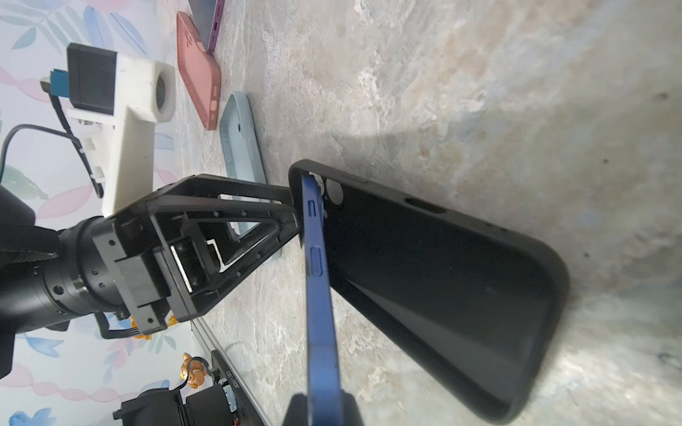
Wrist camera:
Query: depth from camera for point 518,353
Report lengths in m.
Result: 0.114 metres.
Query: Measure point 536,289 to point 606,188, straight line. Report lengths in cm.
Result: 3.4 centimetres.
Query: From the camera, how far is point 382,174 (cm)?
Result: 17.0 centimetres.
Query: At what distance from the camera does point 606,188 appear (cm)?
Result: 9.8 centimetres.
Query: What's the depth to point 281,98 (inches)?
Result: 9.7 inches.
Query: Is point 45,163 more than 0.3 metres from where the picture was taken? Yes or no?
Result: Yes.
